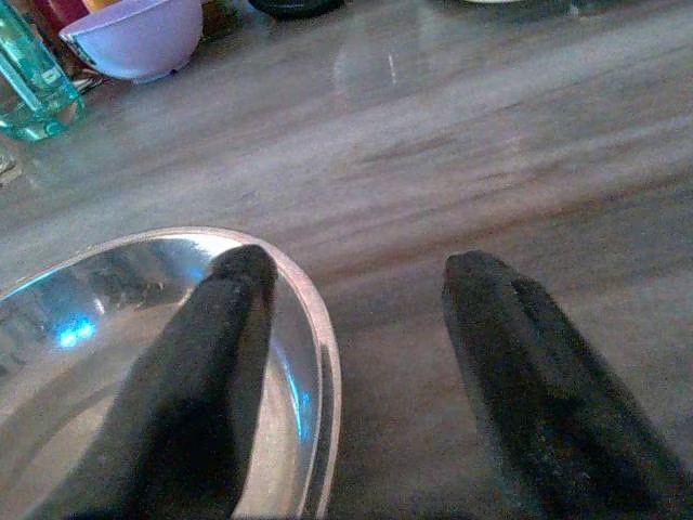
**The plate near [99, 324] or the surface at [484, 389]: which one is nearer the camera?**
That would be the surface at [484, 389].

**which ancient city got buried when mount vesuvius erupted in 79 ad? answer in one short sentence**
pompeii was buried by the eruption, along with nearby herculaneum.

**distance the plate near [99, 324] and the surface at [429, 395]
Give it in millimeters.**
Just about 135 mm.

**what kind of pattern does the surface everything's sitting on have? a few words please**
streaky, wavy grey-brown grain

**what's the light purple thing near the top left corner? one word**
bowl

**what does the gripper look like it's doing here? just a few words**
grasping a metal dish by its rim

